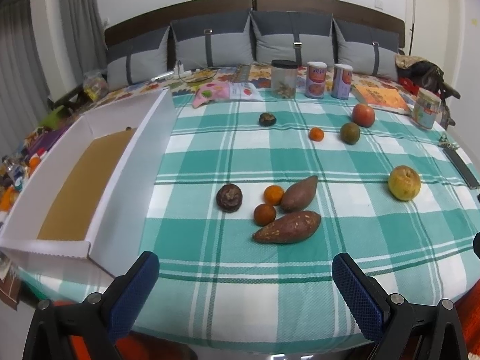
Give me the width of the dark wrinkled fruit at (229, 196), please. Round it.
Approx. 0.04 m.
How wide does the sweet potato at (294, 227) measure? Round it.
Approx. 0.04 m.
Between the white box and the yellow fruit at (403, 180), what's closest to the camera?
The white box.
